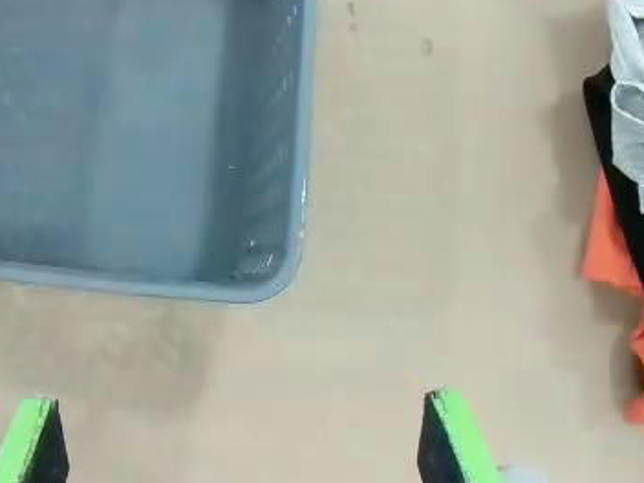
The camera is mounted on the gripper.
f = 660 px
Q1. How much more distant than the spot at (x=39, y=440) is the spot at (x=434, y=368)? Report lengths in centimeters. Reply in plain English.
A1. From the viewpoint, the spot at (x=434, y=368) is farther than the spot at (x=39, y=440) by approximately 33.0 centimetres.

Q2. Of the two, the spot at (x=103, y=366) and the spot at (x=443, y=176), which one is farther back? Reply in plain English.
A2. As for the spot at (x=103, y=366) and the spot at (x=443, y=176), the farther away is the spot at (x=443, y=176).

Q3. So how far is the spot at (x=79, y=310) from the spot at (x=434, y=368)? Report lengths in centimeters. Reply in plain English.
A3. A string stretched from the spot at (x=79, y=310) to the spot at (x=434, y=368) would measure 23.8 centimetres.

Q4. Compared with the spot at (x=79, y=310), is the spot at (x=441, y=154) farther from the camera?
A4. Yes

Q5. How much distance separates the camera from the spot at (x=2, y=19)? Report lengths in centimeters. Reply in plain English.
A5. The distance between the lens and the spot at (x=2, y=19) is 39.6 centimetres.

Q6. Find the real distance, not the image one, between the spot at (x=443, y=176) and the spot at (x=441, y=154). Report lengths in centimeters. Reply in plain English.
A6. Taking depth into account, the spot at (x=443, y=176) and the spot at (x=441, y=154) are 1.6 centimetres apart.

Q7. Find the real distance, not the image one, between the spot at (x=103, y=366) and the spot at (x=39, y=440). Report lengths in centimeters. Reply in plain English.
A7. Between the spot at (x=103, y=366) and the spot at (x=39, y=440), the distance is 29.7 centimetres.

